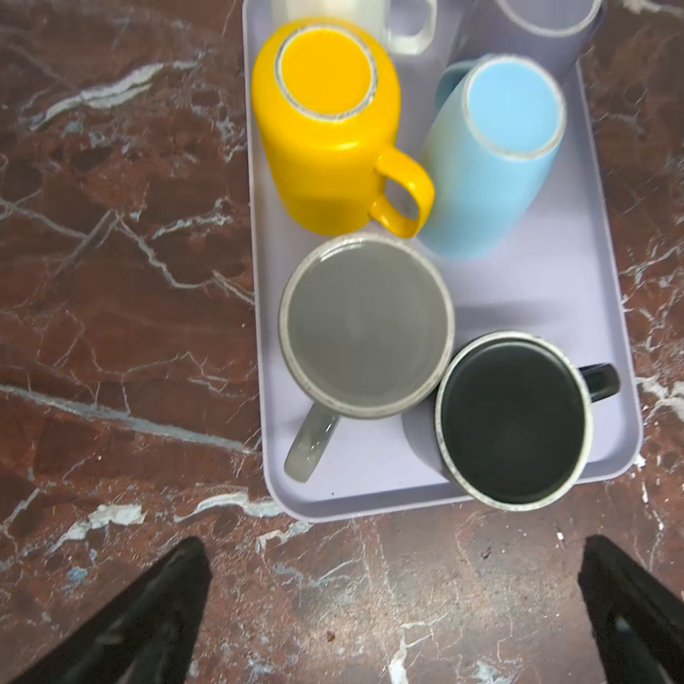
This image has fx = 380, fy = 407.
Should an alarm that triggers when the upright black mug at column 513, row 420 is left of the gripper in the camera view stay silent?
(A) no
(B) yes
Answer: B
If this photo were flipped top-to-bottom, which side of the upright black mug at column 513, row 420 would the grey mug at column 364, row 322 be on: right or left?
(A) right
(B) left
Answer: B
Is the part of the lilac tray at column 549, row 284 lost if only the left half of the frame is kept?
(A) no
(B) yes
Answer: B
